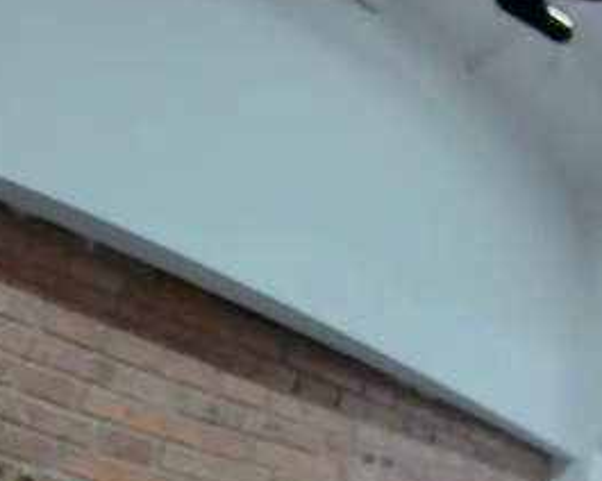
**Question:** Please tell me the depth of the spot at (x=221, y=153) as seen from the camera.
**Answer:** It's 0.698 meters away.

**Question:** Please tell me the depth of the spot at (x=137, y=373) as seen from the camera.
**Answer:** It's 0.559 meters away.

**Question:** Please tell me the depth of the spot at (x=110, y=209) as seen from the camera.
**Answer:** It's 0.544 meters away.

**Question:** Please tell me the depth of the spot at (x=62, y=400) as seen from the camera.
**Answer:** It's 0.479 meters away.

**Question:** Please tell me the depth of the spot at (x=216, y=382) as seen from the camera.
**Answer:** It's 0.617 meters away.

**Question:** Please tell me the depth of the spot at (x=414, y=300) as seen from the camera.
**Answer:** It's 0.790 meters away.

